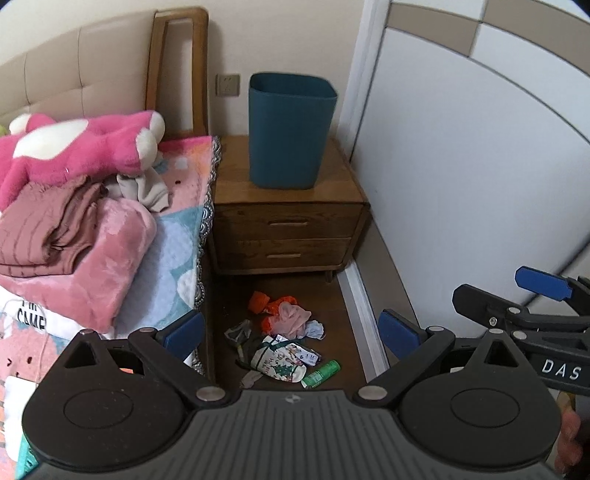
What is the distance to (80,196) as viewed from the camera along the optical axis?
438mm

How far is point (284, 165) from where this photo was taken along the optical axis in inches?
27.13

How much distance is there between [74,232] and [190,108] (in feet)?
1.89

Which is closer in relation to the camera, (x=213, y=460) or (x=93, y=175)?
(x=213, y=460)

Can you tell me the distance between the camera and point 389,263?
2.705ft

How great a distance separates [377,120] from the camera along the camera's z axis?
2.685ft

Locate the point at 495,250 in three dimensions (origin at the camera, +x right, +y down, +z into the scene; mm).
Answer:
(355, 7, 400)

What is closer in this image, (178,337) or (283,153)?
(178,337)

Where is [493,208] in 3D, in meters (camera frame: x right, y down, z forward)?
(0.352, -0.066, 0.395)

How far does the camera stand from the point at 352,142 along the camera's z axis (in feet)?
3.28

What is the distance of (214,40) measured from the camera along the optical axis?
0.67m

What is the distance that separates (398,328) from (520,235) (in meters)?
0.39

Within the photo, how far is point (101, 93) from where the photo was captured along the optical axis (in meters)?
0.59

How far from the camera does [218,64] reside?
2.421 ft

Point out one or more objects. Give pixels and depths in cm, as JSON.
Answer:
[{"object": "bed", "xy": [161, 258], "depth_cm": 55.1}, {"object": "dark teal bin", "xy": [291, 129], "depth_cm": 59.7}, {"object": "small green bottle", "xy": [321, 373], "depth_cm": 86.6}, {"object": "printed white wrapper", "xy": [280, 362], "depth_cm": 86.5}, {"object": "white sliding wardrobe", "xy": [461, 167], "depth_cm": 47.2}, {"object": "pink plush toy", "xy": [73, 143], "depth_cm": 49.3}]

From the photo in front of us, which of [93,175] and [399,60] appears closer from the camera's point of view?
[93,175]

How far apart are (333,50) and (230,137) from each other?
18.59 inches

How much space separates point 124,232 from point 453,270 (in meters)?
0.68
